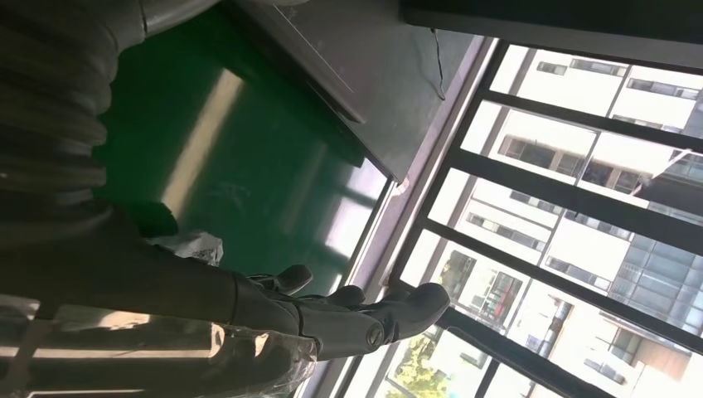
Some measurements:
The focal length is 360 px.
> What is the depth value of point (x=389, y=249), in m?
It's 2.819 m away.
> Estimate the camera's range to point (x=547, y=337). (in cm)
About 258.6 cm from the camera.
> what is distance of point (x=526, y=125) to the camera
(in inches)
Roughly 119.2 in from the viewpoint.
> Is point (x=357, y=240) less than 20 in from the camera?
No.
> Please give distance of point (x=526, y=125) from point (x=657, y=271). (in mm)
It's about 1420 mm.
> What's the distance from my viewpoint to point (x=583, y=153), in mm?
I'd say 2795 mm.
